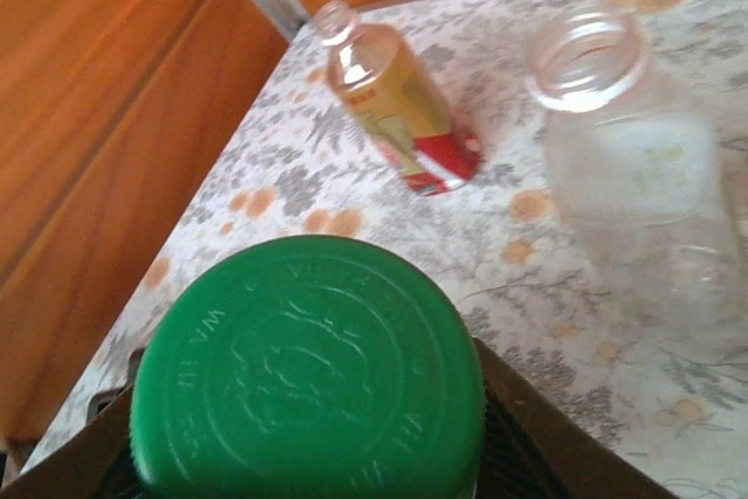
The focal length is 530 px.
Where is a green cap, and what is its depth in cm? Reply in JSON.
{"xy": [308, 379], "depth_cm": 6.6}
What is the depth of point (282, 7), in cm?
86.3
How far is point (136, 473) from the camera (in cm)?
6.2
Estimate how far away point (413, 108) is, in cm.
38.7
